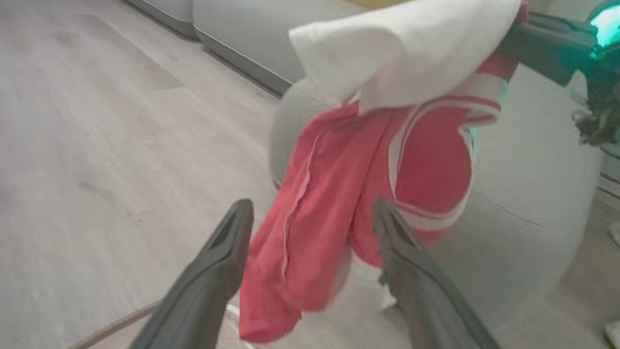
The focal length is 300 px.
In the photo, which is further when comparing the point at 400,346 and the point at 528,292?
the point at 400,346

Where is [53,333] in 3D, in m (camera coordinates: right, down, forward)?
(-0.432, 0.267, 0.502)

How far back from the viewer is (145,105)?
3.727 feet

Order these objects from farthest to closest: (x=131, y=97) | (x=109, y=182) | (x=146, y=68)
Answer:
(x=146, y=68), (x=131, y=97), (x=109, y=182)

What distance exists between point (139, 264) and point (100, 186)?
280 mm

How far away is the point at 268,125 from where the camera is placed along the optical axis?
1.179 metres

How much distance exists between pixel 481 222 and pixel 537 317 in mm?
472

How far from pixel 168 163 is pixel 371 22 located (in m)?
0.872

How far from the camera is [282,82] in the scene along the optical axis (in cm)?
126.6

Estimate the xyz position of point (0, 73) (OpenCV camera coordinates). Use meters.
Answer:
(-1.204, -0.391, 1.146)

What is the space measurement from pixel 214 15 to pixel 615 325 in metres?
1.864

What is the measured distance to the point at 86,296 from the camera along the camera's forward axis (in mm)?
560

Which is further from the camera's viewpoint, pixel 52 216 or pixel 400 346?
pixel 52 216

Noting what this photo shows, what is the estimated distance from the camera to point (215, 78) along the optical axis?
1442 mm

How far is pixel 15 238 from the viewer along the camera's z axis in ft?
2.049

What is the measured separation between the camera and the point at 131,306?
560mm

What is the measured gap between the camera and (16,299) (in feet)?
1.746

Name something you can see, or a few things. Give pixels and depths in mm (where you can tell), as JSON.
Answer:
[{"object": "clothing", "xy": [361, 162]}, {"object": "seat", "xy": [521, 206], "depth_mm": 400}]
